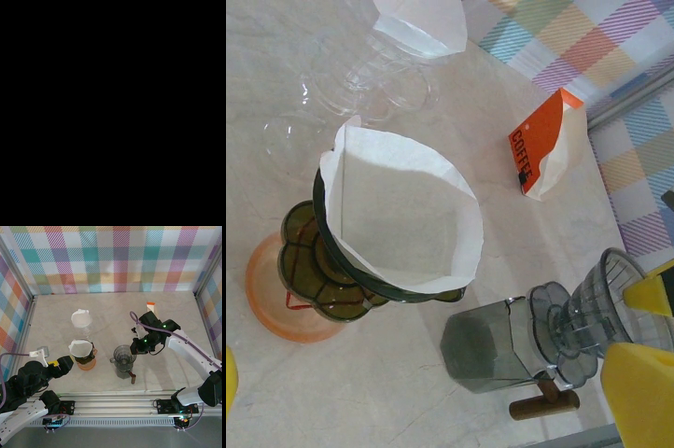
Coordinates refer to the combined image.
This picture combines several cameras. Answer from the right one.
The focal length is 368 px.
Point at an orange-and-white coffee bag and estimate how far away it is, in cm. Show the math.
Location: (542, 145)
Opposite edges: (517, 173), (584, 110)
Span in pixels = √((584 − 517)² + (173 − 110)²) = 92 px
True span ≈ 14.6 cm
Depth = focal length × true span / span in pixels = 368 × 14.6 / 92 = 58.4 cm
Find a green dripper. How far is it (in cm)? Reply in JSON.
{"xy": [332, 275], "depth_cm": 25.3}
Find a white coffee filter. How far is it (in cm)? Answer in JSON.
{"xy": [402, 219], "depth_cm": 24.7}
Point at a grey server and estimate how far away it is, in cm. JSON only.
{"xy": [491, 350], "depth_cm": 35.1}
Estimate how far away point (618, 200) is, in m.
0.90
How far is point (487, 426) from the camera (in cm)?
40.0
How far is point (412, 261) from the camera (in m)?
0.24
